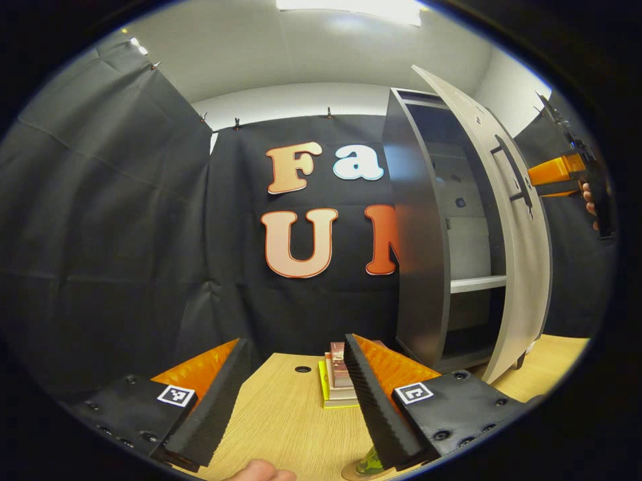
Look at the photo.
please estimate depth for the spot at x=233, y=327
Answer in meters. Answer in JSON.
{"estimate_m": 0.783}
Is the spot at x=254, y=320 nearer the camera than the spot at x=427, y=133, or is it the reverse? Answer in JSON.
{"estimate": "spot at x=427, y=133"}
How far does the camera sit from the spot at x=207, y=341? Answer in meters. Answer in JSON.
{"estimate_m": 0.689}
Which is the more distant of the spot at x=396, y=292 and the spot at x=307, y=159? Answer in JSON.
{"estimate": "spot at x=307, y=159"}
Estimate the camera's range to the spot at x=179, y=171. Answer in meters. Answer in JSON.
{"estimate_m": 0.716}
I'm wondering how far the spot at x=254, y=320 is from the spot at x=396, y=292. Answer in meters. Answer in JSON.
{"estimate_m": 0.602}
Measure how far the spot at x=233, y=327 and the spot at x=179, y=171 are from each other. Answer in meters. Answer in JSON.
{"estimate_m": 0.802}
